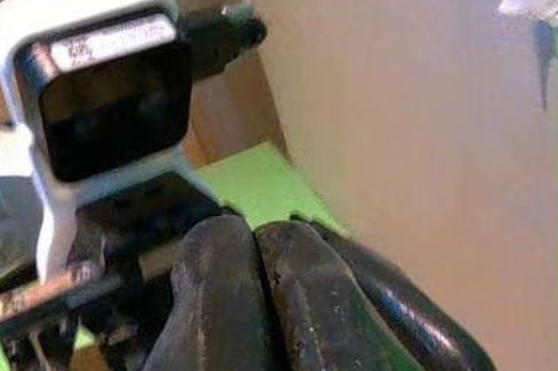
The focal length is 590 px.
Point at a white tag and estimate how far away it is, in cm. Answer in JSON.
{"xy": [126, 38], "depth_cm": 14.5}
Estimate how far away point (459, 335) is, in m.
0.111
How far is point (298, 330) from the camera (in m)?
0.068
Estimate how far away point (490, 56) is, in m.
0.342
